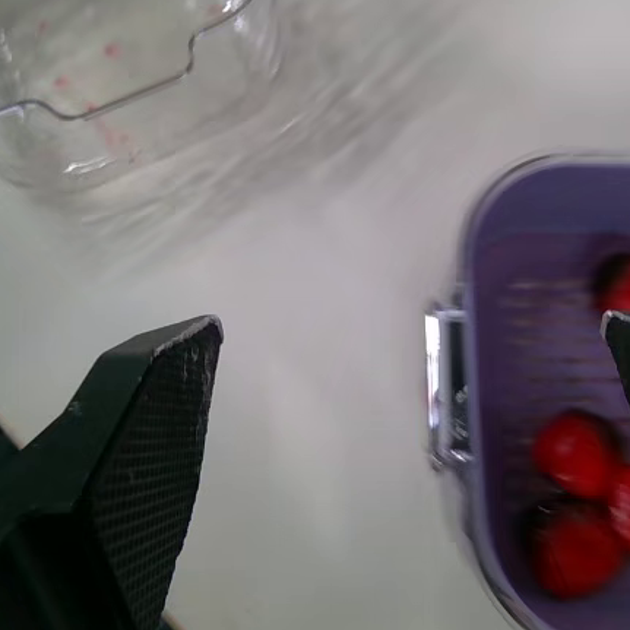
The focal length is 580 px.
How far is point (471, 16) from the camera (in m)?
0.28
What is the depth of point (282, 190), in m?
0.26
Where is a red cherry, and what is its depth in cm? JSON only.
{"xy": [575, 452], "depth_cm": 19.4}
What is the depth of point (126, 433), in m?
0.06
